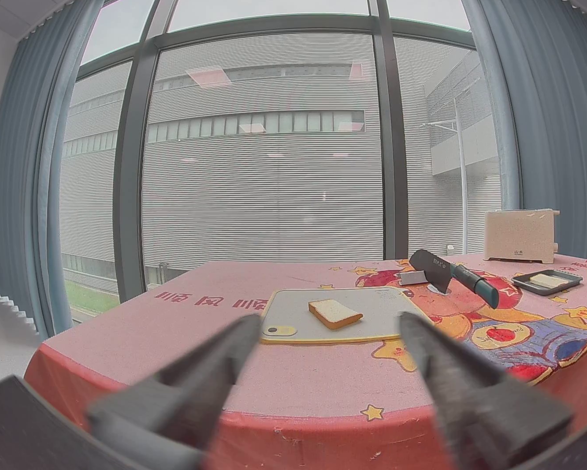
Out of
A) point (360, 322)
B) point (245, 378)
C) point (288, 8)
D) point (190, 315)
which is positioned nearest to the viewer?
point (245, 378)

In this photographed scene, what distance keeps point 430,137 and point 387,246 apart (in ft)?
1.947

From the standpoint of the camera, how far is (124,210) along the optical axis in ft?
3.742

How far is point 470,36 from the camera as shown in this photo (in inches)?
32.10

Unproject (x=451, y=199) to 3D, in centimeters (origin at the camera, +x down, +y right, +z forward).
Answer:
(-16.1, 78.6, 99.3)

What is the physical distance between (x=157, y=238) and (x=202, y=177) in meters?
0.442

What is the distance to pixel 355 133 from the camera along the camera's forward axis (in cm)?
102.3

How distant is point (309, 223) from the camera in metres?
1.098

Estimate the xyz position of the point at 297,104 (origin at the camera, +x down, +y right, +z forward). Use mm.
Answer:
(-638, 6, 1040)

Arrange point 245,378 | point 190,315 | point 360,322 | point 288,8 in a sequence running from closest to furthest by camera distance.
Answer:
point 245,378, point 360,322, point 190,315, point 288,8

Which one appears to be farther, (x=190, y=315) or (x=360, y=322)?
(x=190, y=315)

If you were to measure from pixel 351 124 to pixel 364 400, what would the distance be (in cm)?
110.0

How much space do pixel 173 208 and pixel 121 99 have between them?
78.6 cm

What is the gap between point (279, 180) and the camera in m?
1.093

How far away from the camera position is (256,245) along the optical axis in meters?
1.140

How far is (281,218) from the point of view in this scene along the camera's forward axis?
43.77 inches

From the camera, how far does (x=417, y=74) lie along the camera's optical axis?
93.9 cm

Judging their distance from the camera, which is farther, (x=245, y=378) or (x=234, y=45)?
(x=234, y=45)

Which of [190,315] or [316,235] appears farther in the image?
[316,235]

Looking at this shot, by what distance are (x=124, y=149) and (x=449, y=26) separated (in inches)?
79.46

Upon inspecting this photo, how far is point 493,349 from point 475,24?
65.42 inches

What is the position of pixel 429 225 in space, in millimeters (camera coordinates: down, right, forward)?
(-36, 661, 1022)

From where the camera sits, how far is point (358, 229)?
1073 mm
